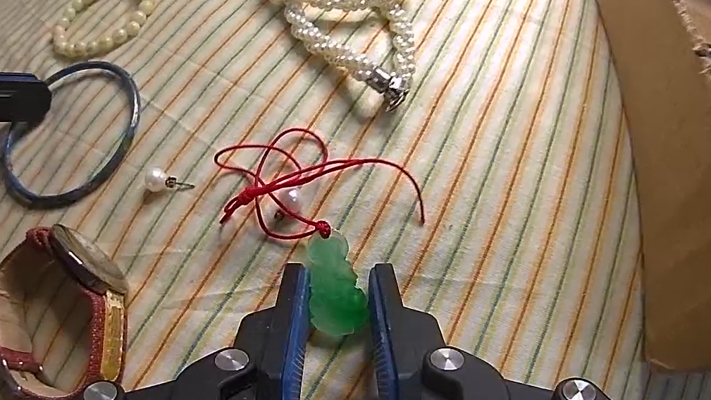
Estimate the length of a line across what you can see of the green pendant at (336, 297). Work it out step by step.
Real span ~ 3.0 cm
Edges: (331, 234), (340, 335)
Span in the image = sqrt((340 - 331)**2 + (335 - 234)**2) = 101 px
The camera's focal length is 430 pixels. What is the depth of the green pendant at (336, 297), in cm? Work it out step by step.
Depth = focal length * real span / span in the image = 430 * 3.0 / 101 = 12.8 cm
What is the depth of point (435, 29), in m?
0.179
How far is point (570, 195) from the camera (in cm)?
13.6
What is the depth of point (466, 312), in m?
0.120
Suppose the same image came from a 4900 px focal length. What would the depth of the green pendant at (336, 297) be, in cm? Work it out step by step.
Depth = focal length * real span / span in the image = 4900 * 3.0 / 101 = 145.5 cm
